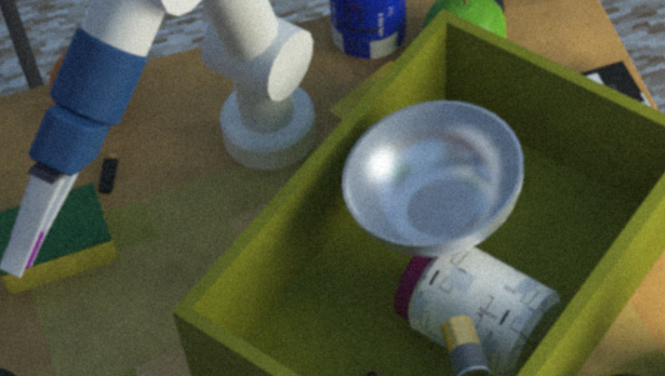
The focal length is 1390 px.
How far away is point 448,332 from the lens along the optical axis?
3.572 ft

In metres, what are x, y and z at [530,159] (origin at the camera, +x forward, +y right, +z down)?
(1.289, 0.183, -0.026)

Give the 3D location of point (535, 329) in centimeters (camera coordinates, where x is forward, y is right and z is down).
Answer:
(110.3, 16.1, 11.2)

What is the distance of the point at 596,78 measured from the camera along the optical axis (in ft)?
4.292

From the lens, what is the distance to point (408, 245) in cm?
108.3

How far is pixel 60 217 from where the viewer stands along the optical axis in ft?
4.060

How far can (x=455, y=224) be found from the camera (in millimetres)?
1147

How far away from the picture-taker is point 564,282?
120.9 centimetres

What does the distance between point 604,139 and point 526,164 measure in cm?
9.1

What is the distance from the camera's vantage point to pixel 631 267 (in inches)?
44.89

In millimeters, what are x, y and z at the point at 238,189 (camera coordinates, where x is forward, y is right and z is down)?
(1292, -88, 1)

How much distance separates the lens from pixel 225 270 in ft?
3.598

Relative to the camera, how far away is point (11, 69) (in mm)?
2659
